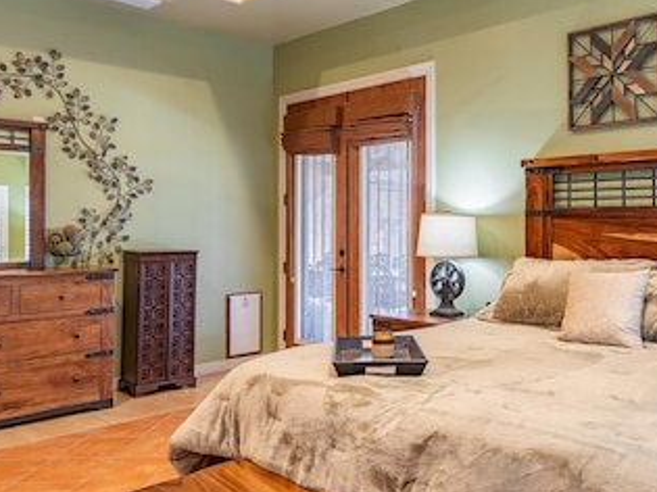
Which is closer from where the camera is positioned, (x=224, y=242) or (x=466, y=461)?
(x=466, y=461)

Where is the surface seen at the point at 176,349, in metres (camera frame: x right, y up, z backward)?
(-1.08, -0.76, -5.14)

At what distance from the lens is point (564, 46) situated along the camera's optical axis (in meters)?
3.43

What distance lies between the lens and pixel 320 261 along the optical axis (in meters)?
5.43

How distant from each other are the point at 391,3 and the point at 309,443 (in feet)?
11.5

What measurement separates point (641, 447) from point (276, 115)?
4.97 m

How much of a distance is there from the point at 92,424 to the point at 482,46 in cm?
341

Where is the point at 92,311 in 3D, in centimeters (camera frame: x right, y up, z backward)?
(-150, -42, -466)

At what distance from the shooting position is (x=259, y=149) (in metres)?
5.86

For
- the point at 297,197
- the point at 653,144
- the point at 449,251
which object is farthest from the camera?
the point at 297,197

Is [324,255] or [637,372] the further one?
[324,255]

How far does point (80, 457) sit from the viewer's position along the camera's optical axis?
12.6 feet

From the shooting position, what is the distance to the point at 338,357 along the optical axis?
2.20m

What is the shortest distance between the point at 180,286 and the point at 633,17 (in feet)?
12.0

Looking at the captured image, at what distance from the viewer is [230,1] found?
4.70 m

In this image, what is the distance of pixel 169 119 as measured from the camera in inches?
212

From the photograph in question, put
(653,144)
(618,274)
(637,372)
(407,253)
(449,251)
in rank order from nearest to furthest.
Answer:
1. (637,372)
2. (618,274)
3. (653,144)
4. (449,251)
5. (407,253)

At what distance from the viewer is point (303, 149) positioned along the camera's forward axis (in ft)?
18.0

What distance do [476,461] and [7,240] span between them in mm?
4095

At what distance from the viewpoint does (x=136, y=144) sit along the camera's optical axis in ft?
17.2

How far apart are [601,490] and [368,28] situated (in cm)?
420

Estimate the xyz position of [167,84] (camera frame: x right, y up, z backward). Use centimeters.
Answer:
(-123, 129, -536)

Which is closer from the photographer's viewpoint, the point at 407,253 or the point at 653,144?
the point at 653,144
